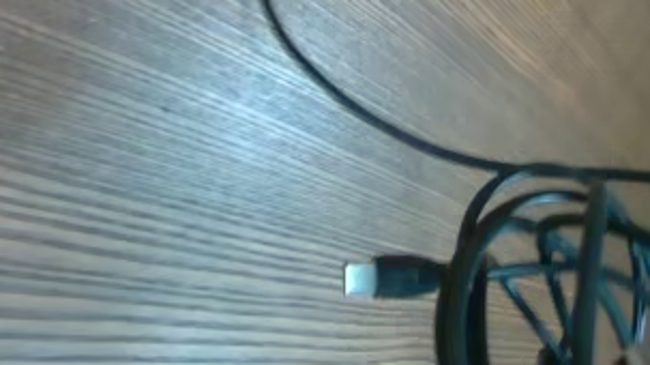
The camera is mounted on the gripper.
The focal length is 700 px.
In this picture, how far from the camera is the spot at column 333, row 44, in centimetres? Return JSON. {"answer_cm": 29.2}
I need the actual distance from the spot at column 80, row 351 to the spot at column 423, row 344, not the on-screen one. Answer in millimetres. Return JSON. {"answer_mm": 236}
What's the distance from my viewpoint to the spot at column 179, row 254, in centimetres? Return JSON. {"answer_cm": 28.3}
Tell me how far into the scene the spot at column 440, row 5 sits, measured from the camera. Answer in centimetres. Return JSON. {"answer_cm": 32.5}
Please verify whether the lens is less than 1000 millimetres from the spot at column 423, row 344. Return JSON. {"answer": true}
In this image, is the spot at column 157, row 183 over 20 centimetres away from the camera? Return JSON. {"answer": true}
